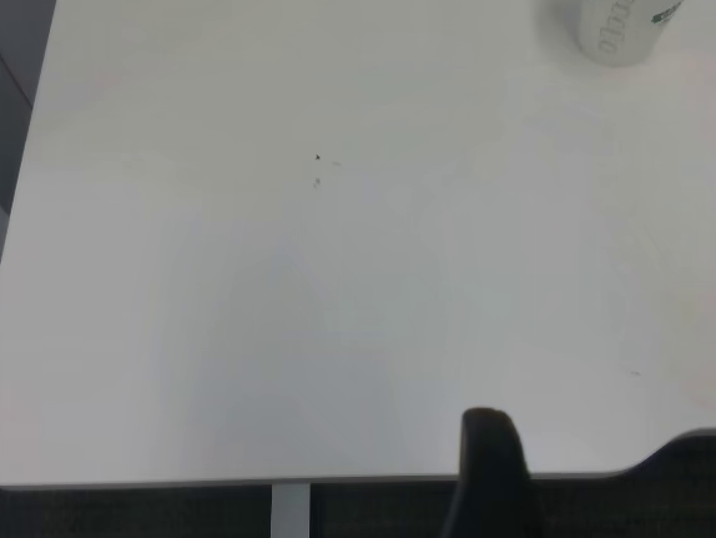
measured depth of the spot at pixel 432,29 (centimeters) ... 63.7
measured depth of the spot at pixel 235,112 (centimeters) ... 60.5
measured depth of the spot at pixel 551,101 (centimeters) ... 60.0
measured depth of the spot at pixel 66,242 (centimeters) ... 55.8
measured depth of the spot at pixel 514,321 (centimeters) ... 51.9
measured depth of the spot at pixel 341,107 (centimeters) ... 60.4
